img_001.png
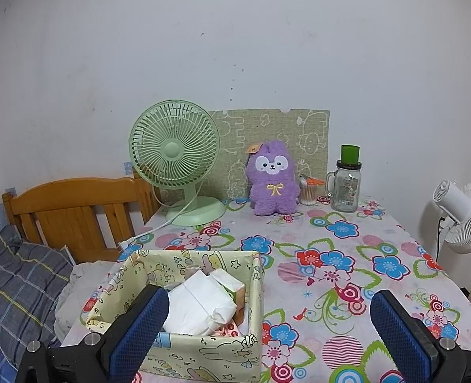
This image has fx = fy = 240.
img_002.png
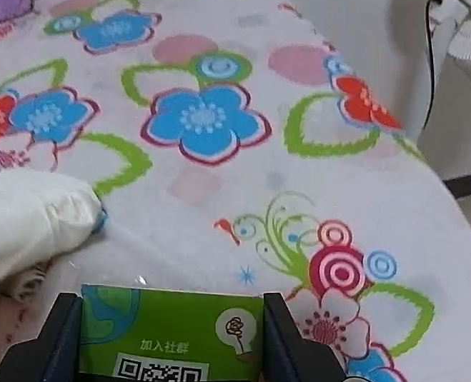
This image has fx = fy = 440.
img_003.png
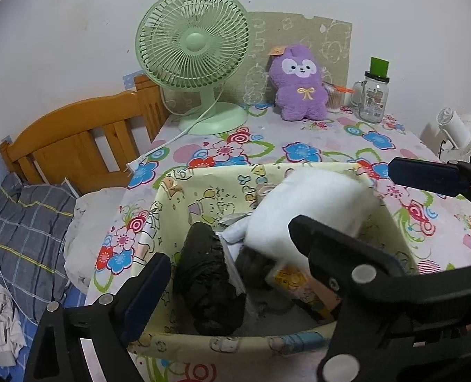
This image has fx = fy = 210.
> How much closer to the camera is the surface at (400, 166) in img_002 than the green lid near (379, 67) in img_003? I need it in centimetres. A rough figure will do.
14cm.
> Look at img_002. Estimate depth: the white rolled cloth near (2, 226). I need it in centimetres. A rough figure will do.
~16cm.
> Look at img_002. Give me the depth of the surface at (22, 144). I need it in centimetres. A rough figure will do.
~27cm.
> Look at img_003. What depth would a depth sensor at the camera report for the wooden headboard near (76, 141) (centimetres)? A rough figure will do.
~60cm.
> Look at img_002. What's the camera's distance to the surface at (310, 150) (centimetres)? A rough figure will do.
~26cm.
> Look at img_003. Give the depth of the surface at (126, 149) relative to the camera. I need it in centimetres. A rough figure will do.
~65cm.
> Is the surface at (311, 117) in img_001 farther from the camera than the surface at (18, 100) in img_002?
Yes.
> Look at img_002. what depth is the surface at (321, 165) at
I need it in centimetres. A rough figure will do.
~25cm.
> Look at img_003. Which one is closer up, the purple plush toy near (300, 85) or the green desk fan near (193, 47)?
The green desk fan.
